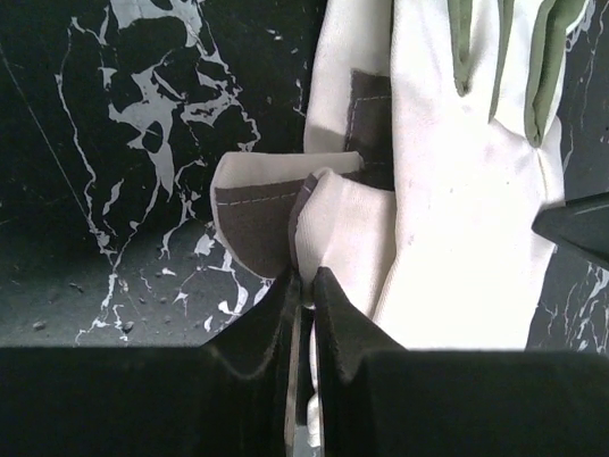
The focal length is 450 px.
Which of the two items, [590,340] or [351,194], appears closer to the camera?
[351,194]

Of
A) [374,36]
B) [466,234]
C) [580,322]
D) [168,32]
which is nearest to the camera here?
[168,32]

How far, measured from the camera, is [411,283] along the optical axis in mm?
179

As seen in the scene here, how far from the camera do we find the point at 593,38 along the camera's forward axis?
0.271m

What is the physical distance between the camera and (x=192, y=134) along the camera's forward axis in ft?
0.495

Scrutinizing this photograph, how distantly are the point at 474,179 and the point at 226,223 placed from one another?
0.111 meters

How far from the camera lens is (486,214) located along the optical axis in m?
0.205

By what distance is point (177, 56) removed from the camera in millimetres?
143

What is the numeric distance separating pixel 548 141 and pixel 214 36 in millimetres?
173

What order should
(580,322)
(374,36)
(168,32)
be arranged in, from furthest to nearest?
(580,322) > (374,36) > (168,32)

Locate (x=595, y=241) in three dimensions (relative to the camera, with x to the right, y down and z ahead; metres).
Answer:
(0.149, 0.007, 0.224)

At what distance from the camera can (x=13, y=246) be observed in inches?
5.11

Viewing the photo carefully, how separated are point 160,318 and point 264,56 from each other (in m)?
0.101

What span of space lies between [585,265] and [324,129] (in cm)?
26.3

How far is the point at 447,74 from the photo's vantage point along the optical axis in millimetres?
164

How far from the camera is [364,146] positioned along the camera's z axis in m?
0.178

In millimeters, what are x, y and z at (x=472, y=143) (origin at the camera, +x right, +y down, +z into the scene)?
(70, -36, 185)

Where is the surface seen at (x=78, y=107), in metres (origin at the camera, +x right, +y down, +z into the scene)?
(-0.067, -0.036, 0.131)

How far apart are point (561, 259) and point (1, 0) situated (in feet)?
1.086

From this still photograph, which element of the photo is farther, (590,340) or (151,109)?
(590,340)

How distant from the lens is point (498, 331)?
23.6cm

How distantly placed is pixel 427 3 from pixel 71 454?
16.7 centimetres

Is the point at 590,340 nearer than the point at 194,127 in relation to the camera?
No
